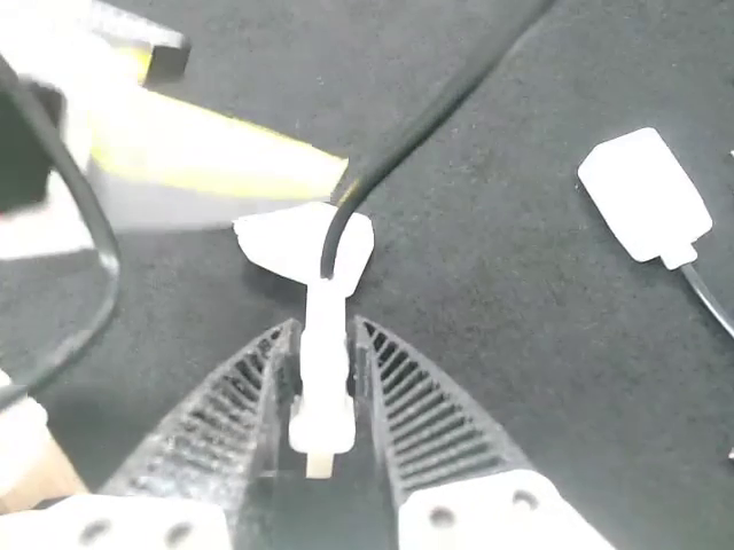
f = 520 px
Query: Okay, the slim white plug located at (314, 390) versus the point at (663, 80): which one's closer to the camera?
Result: The closer one is the slim white plug located at (314, 390).
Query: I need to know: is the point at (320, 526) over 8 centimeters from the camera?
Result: yep
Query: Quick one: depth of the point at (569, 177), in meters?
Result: Somewhere near 0.234 meters.
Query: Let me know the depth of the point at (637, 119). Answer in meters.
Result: 0.245 meters, roughly.
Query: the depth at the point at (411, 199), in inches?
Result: Maybe 9.2 inches.
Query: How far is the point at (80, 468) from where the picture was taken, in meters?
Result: Looks like 0.193 meters.
